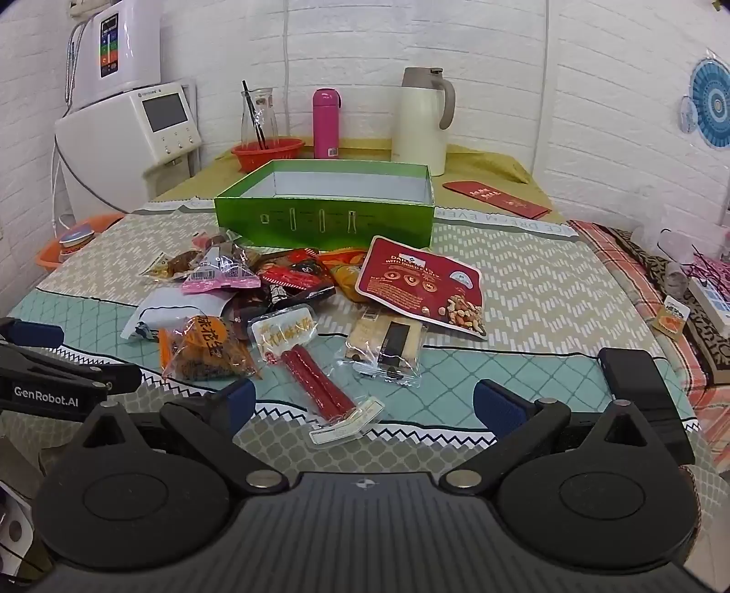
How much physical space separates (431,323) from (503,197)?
0.448 metres

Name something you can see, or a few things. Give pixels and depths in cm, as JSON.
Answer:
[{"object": "red nut pouch", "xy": [420, 285], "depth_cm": 30.6}, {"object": "red envelope", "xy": [497, 198], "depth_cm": 61.7}, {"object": "orange peanut bag", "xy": [207, 349], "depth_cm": 23.0}, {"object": "red sausage pack", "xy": [315, 379], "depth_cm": 24.4}, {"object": "green box", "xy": [323, 216], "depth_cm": 39.0}]

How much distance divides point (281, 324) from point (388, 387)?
0.330 feet

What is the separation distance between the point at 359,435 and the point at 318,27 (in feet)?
2.941

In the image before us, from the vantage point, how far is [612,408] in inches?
2.79

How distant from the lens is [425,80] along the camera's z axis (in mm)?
624

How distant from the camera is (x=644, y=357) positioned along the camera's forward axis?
25.3cm

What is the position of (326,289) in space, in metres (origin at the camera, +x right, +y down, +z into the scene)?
(-0.036, -0.006, 0.308)

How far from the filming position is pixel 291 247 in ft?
1.381

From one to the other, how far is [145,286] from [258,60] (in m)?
0.717

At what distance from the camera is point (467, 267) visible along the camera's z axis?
14.57 inches

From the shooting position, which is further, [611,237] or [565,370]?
[611,237]

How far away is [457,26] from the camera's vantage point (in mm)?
612

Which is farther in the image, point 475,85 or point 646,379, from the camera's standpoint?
point 475,85

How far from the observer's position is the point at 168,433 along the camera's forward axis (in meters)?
0.072

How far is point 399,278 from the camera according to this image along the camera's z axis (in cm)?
30.8

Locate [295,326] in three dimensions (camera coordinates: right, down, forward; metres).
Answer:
(-0.059, 0.025, 0.279)

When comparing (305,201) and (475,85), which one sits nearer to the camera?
(305,201)
